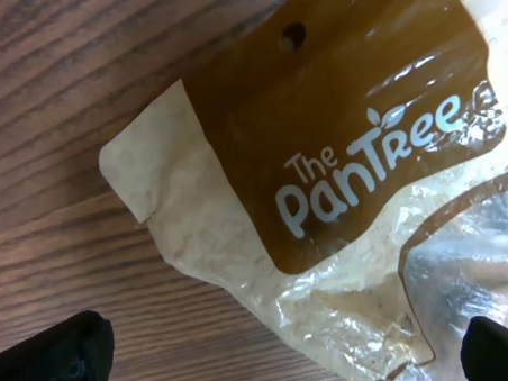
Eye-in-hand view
### To grab the bag at column 369, row 174, do I steer left or right? Format: JSON
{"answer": "right"}

### As seen by the hand camera, should the hand move up or down to line up on the bag at column 369, row 174? Format: JSON
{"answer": "up"}

### how far forward along the gripper's pointing direction is the bag at column 369, row 174 relative to the finger tips
In cm, please. Format: JSON
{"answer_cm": 1.8}

